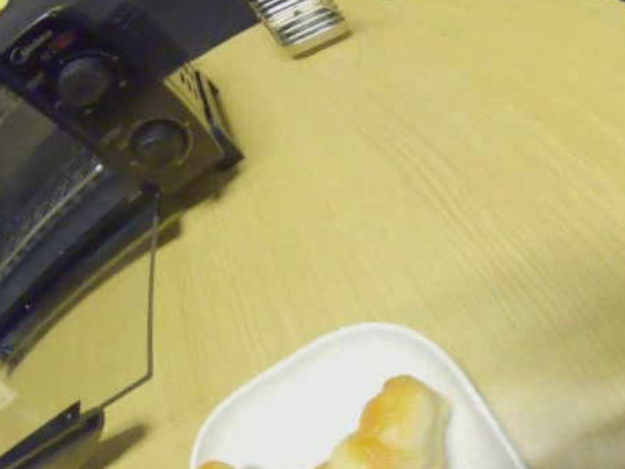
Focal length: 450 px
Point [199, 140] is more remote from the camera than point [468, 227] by 10 cm.
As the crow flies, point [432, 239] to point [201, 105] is 23 cm.
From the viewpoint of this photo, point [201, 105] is 34 cm away.
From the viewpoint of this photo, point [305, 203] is 27 cm away.
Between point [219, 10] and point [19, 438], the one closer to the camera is point [19, 438].
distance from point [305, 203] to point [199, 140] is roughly 10 cm
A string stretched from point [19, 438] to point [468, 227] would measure 39 cm.
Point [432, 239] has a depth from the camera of 21 cm.
